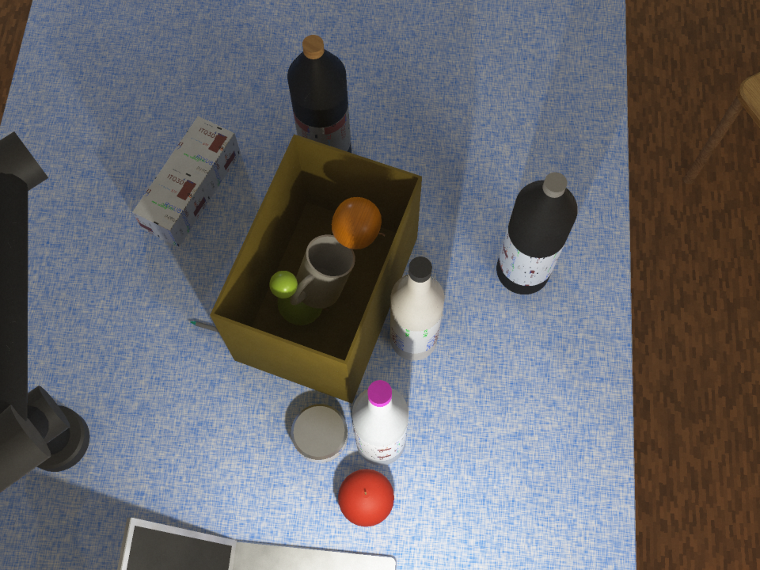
The can at (319, 433) sits 1.4 m from the camera.
In camera coordinates, the surface at (198, 495) has a depth of 1.4 m.
Along the camera's viewing axis, the surface at (649, 140) is 2.7 m out.
The picture puts the bottle at (380, 423) at a depth of 1.2 m.
The estimated depth of the box at (187, 181) from the camera is 1.5 m.
Seen from the camera, the surface at (287, 302) lies at a depth of 1.4 m.
The distance between the lens and the surface at (291, 262) is 1.5 m.
